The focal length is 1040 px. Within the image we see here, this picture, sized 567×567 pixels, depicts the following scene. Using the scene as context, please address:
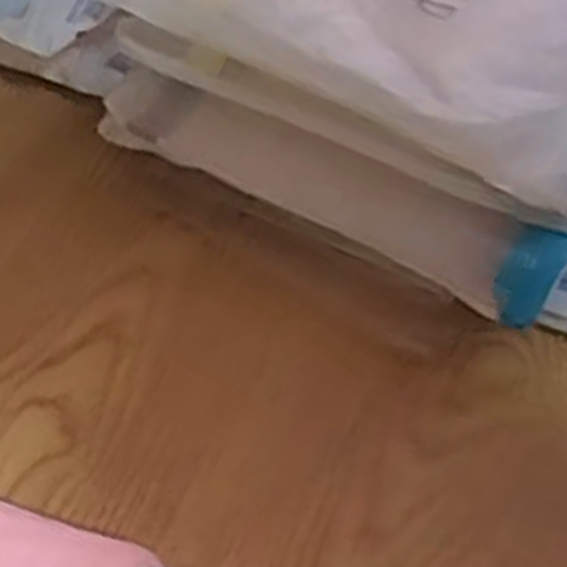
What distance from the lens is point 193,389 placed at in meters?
0.50

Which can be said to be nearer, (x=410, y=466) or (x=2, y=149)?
(x=410, y=466)

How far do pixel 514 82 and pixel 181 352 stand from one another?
0.674ft

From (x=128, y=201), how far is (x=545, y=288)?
0.739 ft

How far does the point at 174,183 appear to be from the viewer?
0.56 m

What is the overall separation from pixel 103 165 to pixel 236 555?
0.23 meters

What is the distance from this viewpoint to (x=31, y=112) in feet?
1.98

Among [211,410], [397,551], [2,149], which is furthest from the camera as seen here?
[2,149]

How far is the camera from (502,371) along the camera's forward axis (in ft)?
1.62

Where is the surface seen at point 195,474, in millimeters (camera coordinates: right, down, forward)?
(-40, 87, 473)

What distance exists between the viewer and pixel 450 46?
20.02 inches

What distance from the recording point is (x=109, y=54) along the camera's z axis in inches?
22.82

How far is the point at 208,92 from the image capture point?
0.54 metres

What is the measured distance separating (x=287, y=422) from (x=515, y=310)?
0.12m

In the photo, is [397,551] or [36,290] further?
[36,290]

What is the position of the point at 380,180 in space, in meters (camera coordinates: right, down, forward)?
(0.047, -0.050, 0.504)

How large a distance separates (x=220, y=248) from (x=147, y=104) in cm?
8.4

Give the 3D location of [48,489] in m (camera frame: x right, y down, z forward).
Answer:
(-0.107, 0.093, 0.468)

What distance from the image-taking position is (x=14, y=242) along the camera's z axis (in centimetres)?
55.4

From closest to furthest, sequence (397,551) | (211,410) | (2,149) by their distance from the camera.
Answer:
(397,551) < (211,410) < (2,149)

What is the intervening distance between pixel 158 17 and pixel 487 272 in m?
0.20

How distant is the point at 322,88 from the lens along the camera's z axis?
48.9 centimetres

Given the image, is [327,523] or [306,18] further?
[306,18]
